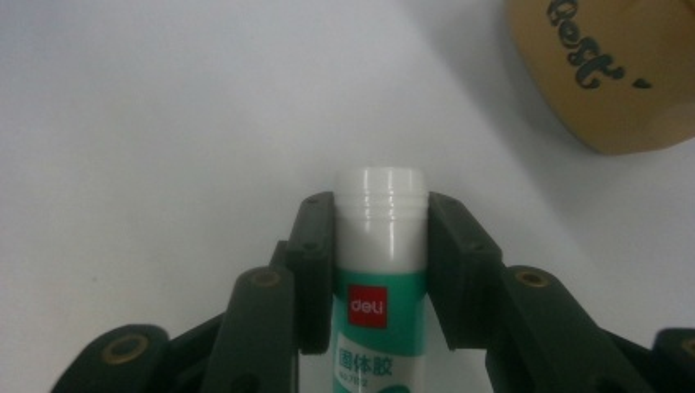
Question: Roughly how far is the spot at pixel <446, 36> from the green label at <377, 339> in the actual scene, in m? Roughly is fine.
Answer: 0.11 meters

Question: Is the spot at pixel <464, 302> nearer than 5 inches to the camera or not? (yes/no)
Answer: yes

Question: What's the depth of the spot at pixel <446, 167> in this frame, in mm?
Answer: 126 millimeters

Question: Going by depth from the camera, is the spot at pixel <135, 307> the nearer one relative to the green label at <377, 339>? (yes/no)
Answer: no

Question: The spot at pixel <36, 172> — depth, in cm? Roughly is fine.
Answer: 13 centimeters

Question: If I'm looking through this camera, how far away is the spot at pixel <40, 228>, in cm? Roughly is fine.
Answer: 13 centimeters

